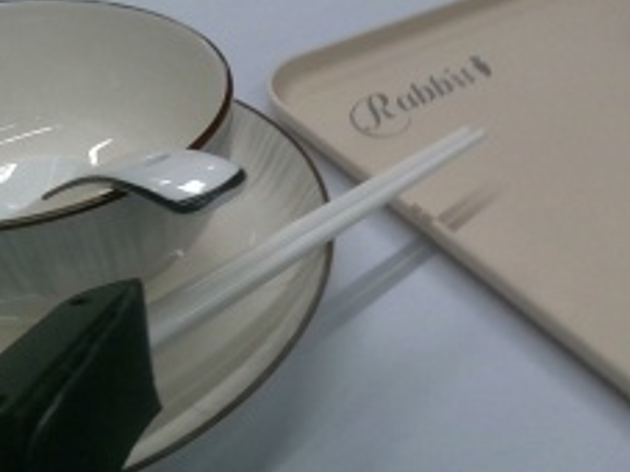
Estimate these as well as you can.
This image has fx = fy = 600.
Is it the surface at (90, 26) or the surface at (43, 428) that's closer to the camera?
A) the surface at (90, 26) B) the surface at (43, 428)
B
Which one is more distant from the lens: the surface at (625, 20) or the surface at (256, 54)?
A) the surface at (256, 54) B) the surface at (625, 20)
B
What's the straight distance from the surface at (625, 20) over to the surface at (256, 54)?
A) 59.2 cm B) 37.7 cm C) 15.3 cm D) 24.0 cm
D
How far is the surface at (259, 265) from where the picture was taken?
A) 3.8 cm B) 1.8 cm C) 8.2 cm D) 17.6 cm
D
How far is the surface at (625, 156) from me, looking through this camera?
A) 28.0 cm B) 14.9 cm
A
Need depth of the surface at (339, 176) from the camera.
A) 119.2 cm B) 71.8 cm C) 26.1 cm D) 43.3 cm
C
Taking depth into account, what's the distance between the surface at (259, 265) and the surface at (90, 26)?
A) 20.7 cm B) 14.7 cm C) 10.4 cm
C
